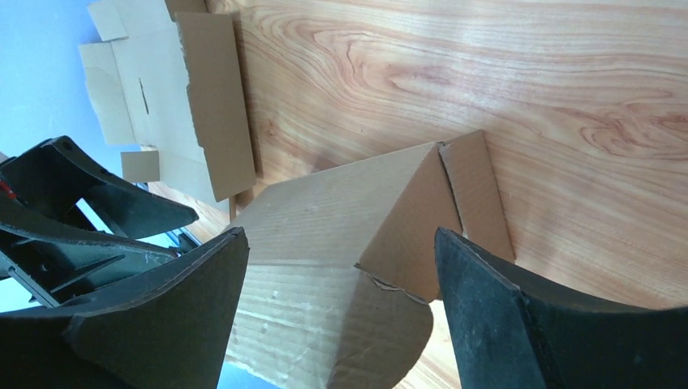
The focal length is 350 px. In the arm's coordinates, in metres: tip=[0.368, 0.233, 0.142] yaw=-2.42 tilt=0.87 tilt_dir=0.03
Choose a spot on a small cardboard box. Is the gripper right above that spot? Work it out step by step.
Small cardboard box: pixel (333, 322)
Spot straight below the gripper: (366, 214)
Error right in the image ≈ 0.021 m (measured parallel to the ground, though from here the point appears left of the landing spot)
Error up in the image ≈ -0.023 m
Image right, in the arm's axes = (cos(yaw), sin(yaw)) = (cos(-2.42), sin(-2.42)) = (-0.751, -0.661)
Image up, in the arm's axes = (-sin(yaw), cos(yaw)) = (0.661, -0.751)
Move = error right × image right + error up × image up = 0.021 × (-0.751, -0.661) + (-0.023) × (0.661, -0.751) = (-0.031, 0.003) m
Target = tip + move = (0.368, 0.233) + (-0.031, 0.003) = (0.337, 0.236) m
Length of the move = √((-0.031)² + 0.003²) = 0.031 m
Lined up (within 0.02 m)? 0.031 ≥ 0.02, so no
